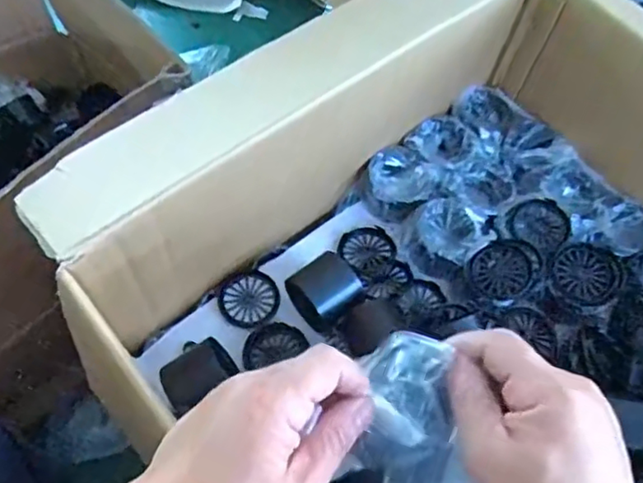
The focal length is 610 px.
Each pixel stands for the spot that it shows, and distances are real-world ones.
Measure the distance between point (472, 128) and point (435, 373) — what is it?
376 millimetres

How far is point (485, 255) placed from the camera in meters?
0.564

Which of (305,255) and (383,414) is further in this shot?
(305,255)

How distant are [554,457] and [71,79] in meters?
1.037

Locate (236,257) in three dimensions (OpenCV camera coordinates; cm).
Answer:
(-7.9, 1.5, 56.8)

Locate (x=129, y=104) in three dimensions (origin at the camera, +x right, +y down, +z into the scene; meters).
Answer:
(-0.223, -0.159, 0.705)

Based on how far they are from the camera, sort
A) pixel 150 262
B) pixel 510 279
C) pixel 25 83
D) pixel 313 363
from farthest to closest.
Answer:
pixel 25 83 > pixel 510 279 > pixel 150 262 > pixel 313 363

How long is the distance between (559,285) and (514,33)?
0.851ft

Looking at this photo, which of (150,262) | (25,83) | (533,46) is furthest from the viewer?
(25,83)

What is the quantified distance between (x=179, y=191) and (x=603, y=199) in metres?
0.427

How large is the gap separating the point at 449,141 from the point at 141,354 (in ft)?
1.223

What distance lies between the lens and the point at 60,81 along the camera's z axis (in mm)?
1065

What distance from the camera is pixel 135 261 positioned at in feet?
1.473

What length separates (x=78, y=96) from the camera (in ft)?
3.554

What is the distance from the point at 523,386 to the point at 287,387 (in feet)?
0.373

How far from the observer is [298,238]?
0.606 meters

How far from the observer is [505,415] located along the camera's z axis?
0.303 m

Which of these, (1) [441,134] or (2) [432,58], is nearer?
(2) [432,58]

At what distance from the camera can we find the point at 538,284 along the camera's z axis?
1.826ft

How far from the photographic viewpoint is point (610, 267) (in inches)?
21.62

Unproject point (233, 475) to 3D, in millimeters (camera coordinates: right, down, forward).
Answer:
(-40, 107, 278)

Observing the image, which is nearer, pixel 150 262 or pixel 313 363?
pixel 313 363

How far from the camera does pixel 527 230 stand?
58.4 centimetres
